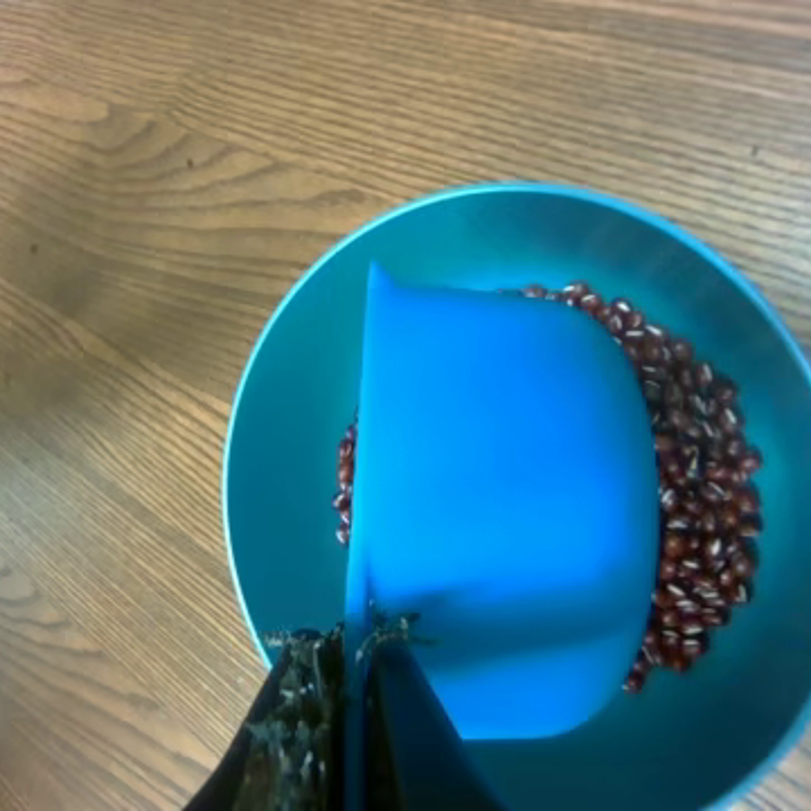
A ruler laid along the small blue scoop would read about seven centimetres.
